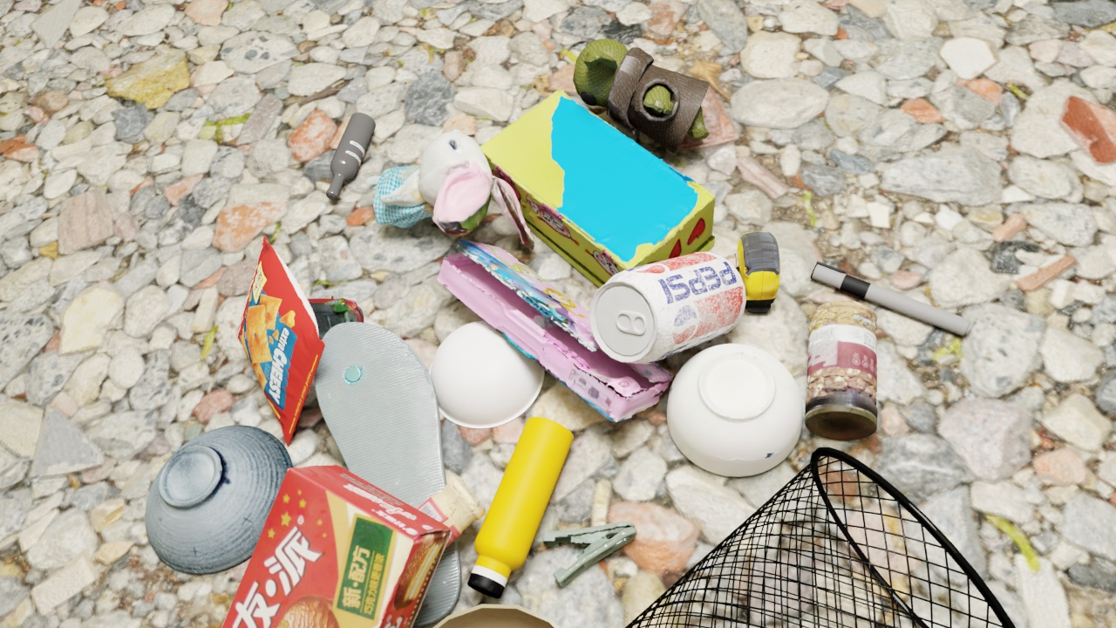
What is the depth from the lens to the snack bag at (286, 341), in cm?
73.4
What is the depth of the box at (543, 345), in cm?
71.9
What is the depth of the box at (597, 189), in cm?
79.2
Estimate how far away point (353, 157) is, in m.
0.880
